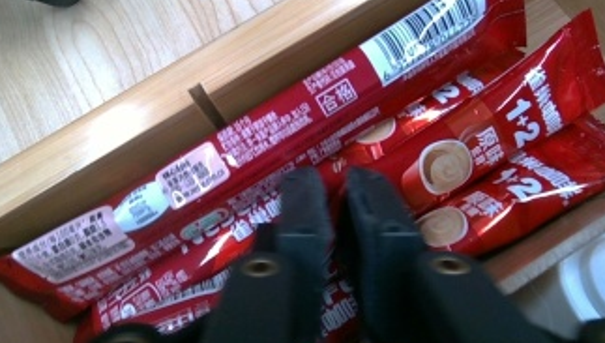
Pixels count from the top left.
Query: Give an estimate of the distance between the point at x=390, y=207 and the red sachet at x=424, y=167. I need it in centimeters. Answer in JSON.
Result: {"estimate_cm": 2.9}
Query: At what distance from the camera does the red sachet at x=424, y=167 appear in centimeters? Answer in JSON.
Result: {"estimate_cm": 10.1}
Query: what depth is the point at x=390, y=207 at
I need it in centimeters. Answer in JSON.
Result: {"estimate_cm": 7.7}
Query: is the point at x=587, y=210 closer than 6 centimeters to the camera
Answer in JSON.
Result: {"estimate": false}
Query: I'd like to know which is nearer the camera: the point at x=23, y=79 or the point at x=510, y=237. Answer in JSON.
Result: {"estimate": "point at x=510, y=237"}
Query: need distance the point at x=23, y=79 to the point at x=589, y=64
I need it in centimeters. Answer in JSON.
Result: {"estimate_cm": 21.4}
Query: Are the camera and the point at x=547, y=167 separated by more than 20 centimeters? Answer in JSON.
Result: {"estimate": false}
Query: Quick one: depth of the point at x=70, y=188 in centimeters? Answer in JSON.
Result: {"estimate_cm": 9.4}
